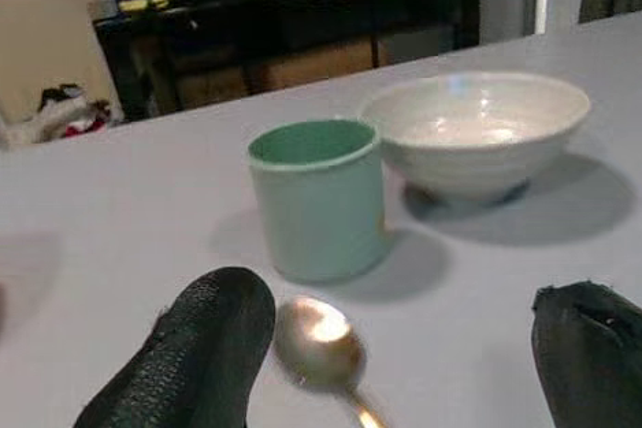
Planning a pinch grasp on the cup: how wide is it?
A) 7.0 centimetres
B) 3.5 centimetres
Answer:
A
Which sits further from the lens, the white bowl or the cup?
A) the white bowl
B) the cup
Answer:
A
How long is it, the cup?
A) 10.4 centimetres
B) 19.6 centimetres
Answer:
A
